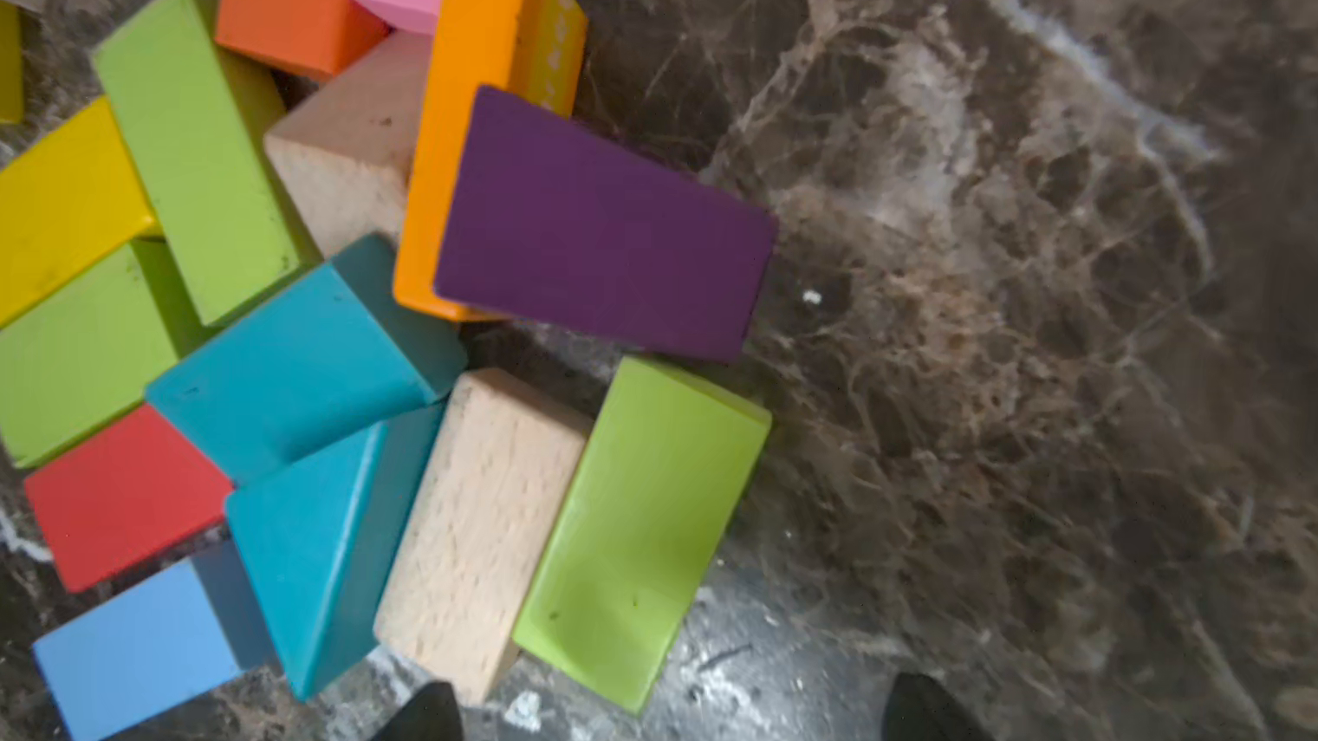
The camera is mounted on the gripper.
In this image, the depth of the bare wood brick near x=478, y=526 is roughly 12.0 cm.
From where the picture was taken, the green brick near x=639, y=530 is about 11.2 cm away.
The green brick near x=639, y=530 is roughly 3.0 cm across.
